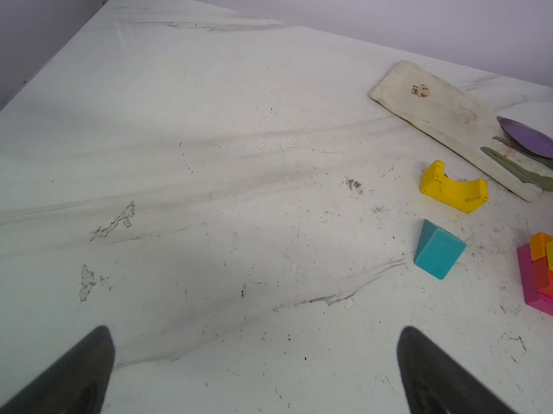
Along the approach axis only, how far from the fingertips to the orange block at <552, 285>? Round it.
Answer:
13 centimeters
can u tell if the teal block at <440, 248> is left or right of gripper
Answer:
right
Horizontal alignment with the orange block at <552, 285> requires moving which way, left or right?
Answer:
right
Estimate how much forward motion is left before the fingertips draw even with the teal block at <440, 248>. Round it.
Answer:
16 centimeters
